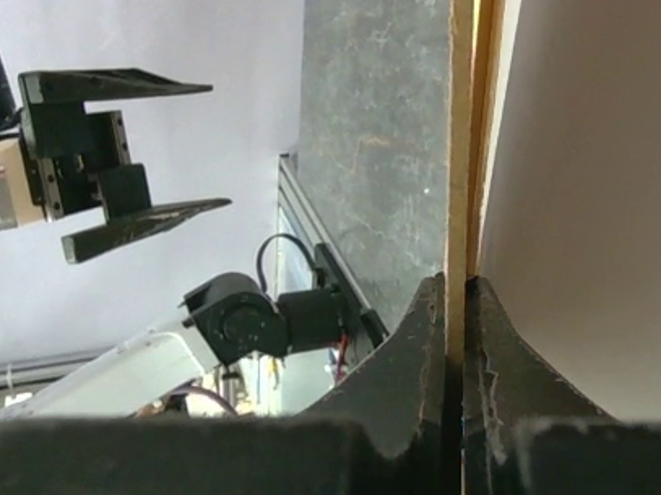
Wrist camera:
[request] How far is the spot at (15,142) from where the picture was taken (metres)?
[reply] 0.529 m
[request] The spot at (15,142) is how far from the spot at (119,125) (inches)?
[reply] 3.5 in
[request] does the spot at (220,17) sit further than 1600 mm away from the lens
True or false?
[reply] false
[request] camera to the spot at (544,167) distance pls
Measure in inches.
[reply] 14.9 in
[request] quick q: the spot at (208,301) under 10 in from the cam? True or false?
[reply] false
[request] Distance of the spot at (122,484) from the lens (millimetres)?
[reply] 35 mm
